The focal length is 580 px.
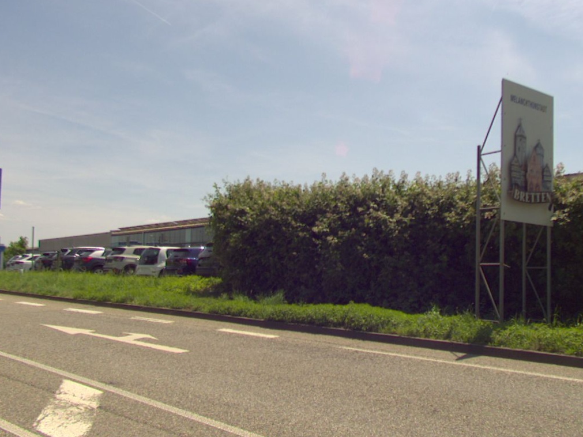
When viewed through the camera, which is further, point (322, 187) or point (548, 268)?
point (322, 187)

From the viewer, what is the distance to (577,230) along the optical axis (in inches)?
398

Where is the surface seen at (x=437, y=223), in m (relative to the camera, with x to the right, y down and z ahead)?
(3.02, 0.11, 11.81)

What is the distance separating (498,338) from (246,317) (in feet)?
17.4

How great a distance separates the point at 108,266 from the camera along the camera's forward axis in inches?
964

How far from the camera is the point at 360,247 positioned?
12767 millimetres

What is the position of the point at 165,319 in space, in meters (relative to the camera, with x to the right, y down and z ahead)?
(-2.87, 2.23, 13.14)

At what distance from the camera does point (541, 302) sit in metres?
11.4

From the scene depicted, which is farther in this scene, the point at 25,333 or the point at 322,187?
the point at 322,187

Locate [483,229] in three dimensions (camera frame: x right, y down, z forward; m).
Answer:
(3.78, 0.22, 11.20)

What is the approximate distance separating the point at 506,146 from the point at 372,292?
4003mm

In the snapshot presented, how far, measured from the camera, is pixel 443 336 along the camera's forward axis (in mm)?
8554

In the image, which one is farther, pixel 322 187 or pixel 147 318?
pixel 322 187

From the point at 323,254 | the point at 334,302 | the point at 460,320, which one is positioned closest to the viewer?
the point at 460,320

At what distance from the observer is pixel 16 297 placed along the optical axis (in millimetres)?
19581

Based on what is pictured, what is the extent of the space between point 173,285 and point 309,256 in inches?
258

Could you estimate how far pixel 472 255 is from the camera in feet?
36.9

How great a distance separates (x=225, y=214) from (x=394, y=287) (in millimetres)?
6421

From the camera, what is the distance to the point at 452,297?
40.1 ft

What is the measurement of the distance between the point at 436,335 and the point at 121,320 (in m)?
7.71

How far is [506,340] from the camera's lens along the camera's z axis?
7.88 m

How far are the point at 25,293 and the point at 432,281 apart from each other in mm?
14291

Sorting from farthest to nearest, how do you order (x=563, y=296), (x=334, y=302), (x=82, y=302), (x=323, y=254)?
(x=82, y=302), (x=323, y=254), (x=334, y=302), (x=563, y=296)
